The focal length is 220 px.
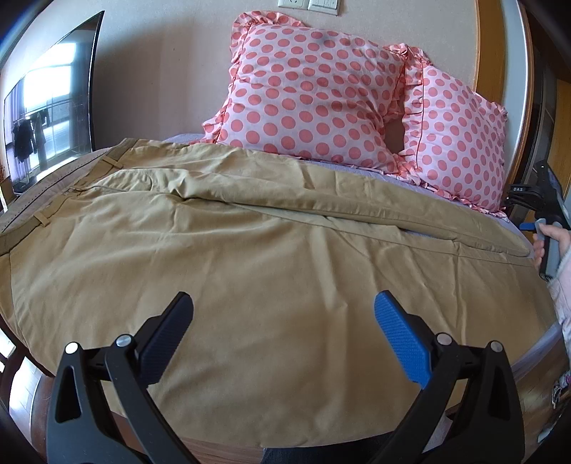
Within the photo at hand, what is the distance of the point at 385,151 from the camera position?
0.45 m

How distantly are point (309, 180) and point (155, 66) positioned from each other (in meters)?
0.66

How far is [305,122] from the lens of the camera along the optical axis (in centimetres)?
40.2

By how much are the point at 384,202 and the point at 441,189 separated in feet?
0.90

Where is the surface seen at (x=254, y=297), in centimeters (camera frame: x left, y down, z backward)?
(2.1, 4.4, -14.5)

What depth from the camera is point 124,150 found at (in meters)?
0.31

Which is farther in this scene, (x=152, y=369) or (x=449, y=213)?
(x=449, y=213)

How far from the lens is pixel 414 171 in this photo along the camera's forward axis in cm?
45.7

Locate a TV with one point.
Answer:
(50,118)

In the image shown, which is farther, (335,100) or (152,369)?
(335,100)

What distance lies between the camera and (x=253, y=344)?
11.7 cm

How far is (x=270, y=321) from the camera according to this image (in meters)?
0.13

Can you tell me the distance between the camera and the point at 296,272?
17.0cm

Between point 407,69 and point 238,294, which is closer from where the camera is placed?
point 238,294

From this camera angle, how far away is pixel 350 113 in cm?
42.7

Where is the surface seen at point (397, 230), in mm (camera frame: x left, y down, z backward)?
(-136, -3, -241)

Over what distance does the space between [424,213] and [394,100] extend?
368 mm

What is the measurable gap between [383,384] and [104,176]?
1.413ft
